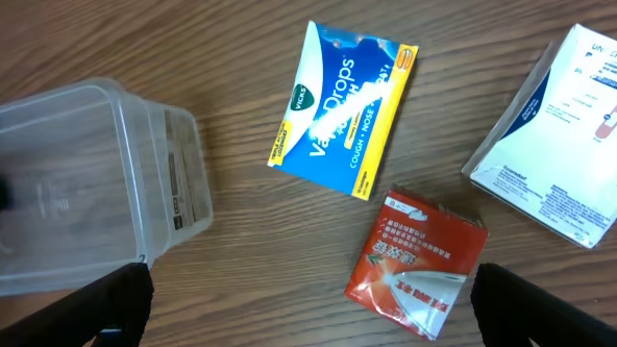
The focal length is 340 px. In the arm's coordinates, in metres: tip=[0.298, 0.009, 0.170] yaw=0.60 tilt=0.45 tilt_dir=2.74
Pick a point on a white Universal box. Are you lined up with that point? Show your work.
White Universal box: at (557, 160)
Where the gripper would land: (361, 196)
Error right in the picture ≈ 0.117 m
Error up in the picture ≈ 0.029 m
Picture right, in the arm's axes = (cos(yaw), sin(yaw)) = (cos(0.60), sin(0.60)) = (0.825, 0.565)
Picture up, in the arm's axes = (-sin(yaw), cos(yaw)) = (-0.565, 0.825)
Move = error right · picture right + error up · picture up = 0.117 · (0.825, 0.565) + 0.029 · (-0.565, 0.825) = (0.080, 0.090) m
Goal = tip + move = (0.298, 0.009) + (0.080, 0.090) = (0.378, 0.099) m
Distance to move = √(0.080² + 0.090²) = 0.120 m
Lined up (within 0.02 m)? 0.120 ≥ 0.02, so no
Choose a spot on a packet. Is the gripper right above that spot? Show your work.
Packet: at (425, 243)
Where the gripper would land: (361, 196)
Error right in the picture ≈ 0.044 m
Error up in the picture ≈ -0.030 m
Picture right, in the arm's axes = (cos(yaw), sin(yaw)) = (cos(0.60), sin(0.60)) = (0.825, 0.565)
Picture up, in the arm's axes = (-sin(yaw), cos(yaw)) = (-0.565, 0.825)
Move = error right · picture right + error up · picture up = 0.044 · (0.825, 0.565) + (-0.030) · (-0.565, 0.825) = (0.053, 0.000) m
Goal = tip + move = (0.298, 0.009) + (0.053, 0.000) = (0.351, 0.009) m
Distance to move = √(0.053² + 0.000²) = 0.053 m
Lined up (within 0.02 m)? 0.053 ≥ 0.02, so no
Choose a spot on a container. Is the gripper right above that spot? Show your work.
Container: at (92, 149)
Where the gripper would land: (361, 196)
Error right in the picture ≈ -0.278 m
Error up in the picture ≈ 0.029 m
Picture right, in the arm's axes = (cos(yaw), sin(yaw)) = (cos(0.60), sin(0.60)) = (0.825, 0.565)
Picture up, in the arm's axes = (-sin(yaw), cos(yaw)) = (-0.565, 0.825)
Move = error right · picture right + error up · picture up = -0.278 · (0.825, 0.565) + 0.029 · (-0.565, 0.825) = (-0.246, -0.133) m
Goal = tip + move = (0.298, 0.009) + (-0.246, -0.133) = (0.052, -0.124) m
Distance to move = √((-0.246)² + (-0.133)²) = 0.280 m
Lined up (within 0.02 m)? 0.280 ≥ 0.02, so no
